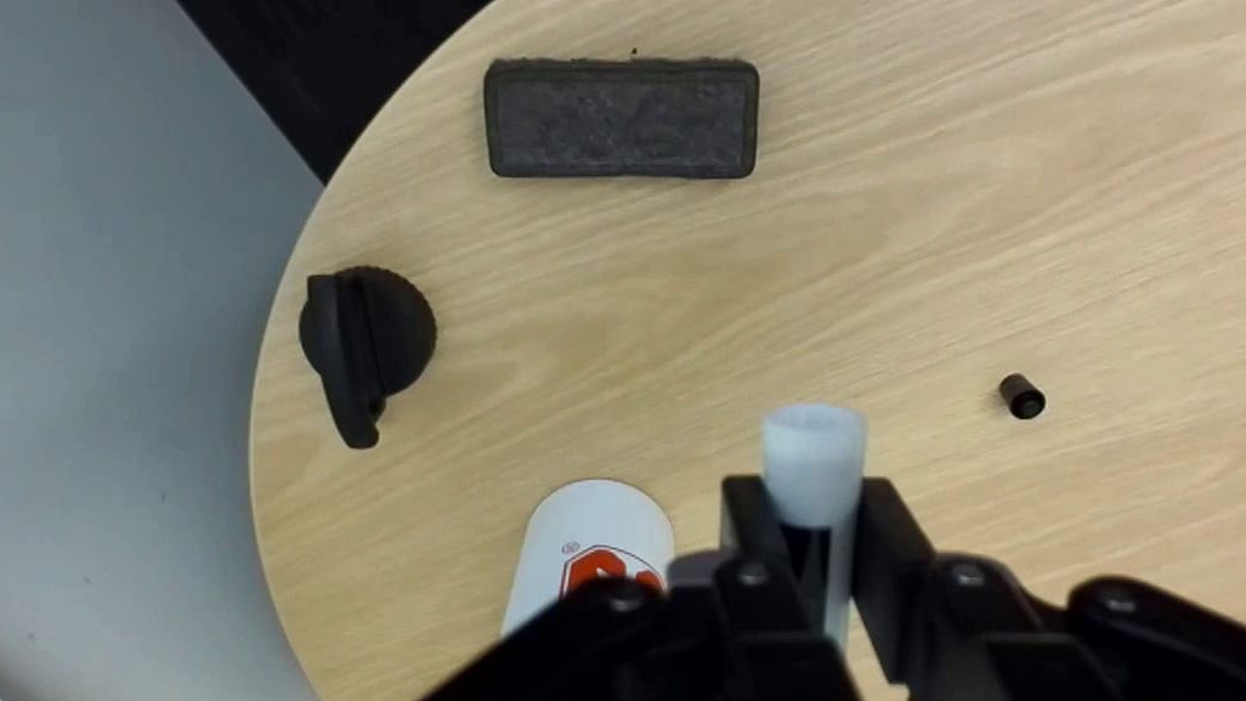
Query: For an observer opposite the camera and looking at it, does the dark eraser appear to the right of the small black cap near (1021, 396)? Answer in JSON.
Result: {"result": "yes"}
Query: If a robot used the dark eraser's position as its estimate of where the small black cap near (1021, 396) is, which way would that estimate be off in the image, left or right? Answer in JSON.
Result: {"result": "left"}
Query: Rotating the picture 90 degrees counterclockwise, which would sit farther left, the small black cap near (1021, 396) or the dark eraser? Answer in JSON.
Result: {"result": "the dark eraser"}
